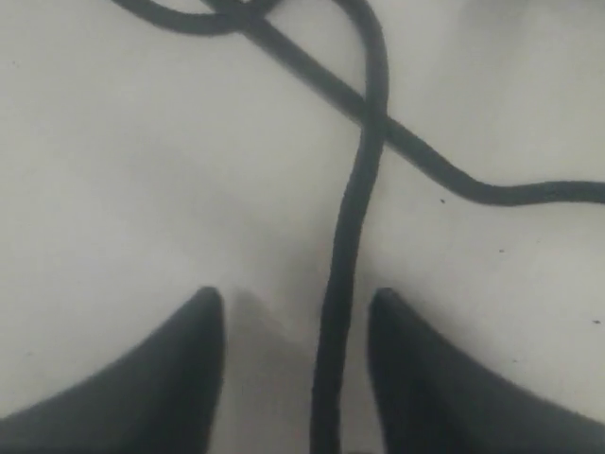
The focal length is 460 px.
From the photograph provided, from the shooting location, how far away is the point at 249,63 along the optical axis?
15.9 centimetres

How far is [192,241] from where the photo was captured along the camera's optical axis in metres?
0.145

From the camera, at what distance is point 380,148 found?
0.484ft

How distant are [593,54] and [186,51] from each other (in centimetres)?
13.3

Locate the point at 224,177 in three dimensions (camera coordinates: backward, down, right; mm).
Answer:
(-149, -9, -25)

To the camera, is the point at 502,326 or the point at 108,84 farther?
the point at 108,84

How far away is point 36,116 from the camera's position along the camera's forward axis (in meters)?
0.160

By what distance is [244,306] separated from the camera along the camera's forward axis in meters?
0.140

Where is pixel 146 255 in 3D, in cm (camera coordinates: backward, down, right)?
(-14.5, 1.6, -4.8)

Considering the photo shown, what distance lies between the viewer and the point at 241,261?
14.3 cm

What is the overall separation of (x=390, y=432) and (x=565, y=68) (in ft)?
0.403

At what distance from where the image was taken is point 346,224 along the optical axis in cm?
14.3

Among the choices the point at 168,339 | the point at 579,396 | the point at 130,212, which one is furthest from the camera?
the point at 130,212

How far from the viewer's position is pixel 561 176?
0.464 feet

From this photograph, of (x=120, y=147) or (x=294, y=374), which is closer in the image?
(x=294, y=374)

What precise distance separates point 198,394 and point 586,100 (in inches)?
5.52

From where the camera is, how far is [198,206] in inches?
5.81

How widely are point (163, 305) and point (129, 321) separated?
0.011 metres

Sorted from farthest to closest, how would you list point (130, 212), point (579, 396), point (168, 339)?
point (130, 212) → point (579, 396) → point (168, 339)

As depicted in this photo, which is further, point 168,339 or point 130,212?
point 130,212

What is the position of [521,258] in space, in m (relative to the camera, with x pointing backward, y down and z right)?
(-0.137, 0.015, 0.064)

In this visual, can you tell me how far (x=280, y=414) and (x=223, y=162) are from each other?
0.255ft

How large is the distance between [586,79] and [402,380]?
4.60 inches
